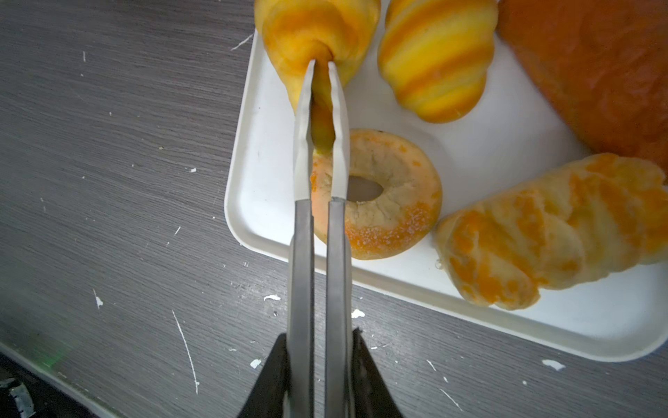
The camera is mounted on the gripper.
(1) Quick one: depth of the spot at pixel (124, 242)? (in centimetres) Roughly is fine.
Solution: 25
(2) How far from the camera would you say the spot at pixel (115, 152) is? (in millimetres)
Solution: 245
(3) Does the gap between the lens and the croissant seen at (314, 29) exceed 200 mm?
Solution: Nope
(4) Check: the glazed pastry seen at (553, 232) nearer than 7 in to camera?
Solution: Yep
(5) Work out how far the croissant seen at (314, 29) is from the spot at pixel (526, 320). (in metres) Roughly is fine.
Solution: 0.22
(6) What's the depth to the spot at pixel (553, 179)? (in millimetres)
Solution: 130
